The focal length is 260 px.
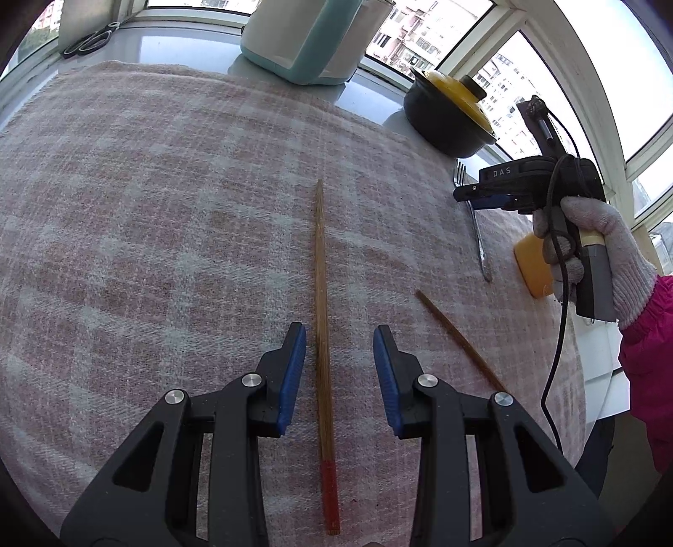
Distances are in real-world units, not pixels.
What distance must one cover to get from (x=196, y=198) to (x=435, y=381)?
0.149 m

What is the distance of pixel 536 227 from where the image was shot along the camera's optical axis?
201 millimetres

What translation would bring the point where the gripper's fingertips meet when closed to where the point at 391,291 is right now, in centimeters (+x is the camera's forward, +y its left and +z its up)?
(3.9, -3.6, 1.8)

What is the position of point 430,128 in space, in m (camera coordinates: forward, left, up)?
(0.326, -0.136, 0.202)

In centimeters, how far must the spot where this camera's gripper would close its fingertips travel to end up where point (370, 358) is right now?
2.8

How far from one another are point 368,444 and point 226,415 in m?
0.092

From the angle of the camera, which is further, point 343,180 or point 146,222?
point 343,180

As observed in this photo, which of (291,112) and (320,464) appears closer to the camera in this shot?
(320,464)

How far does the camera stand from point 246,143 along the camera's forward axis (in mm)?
170

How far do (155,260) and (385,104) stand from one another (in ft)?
1.271

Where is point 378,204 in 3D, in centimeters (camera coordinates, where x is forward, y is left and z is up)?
(20.5, -3.3, 5.0)

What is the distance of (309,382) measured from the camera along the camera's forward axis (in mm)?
118

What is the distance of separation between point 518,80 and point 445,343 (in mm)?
647

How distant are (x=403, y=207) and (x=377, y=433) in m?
0.177

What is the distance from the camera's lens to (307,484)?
91mm

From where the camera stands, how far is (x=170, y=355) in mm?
93

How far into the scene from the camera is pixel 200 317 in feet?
0.355

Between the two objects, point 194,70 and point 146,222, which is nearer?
point 146,222

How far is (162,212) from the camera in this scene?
119mm

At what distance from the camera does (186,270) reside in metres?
0.114

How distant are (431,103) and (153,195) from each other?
0.353m

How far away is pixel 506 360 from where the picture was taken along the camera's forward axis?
0.201 meters

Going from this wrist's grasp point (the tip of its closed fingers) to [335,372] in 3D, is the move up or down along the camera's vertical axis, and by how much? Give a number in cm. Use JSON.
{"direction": "down", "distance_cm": 2.1}

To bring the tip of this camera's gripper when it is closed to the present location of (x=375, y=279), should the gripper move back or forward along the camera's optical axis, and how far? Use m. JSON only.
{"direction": "forward", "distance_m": 0.037}

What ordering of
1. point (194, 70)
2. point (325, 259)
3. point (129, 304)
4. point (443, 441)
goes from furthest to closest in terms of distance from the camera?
point (194, 70), point (325, 259), point (129, 304), point (443, 441)

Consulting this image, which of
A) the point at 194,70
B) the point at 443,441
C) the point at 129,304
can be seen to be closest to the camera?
the point at 443,441

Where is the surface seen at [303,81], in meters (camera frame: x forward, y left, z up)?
(0.229, 0.037, 0.200)
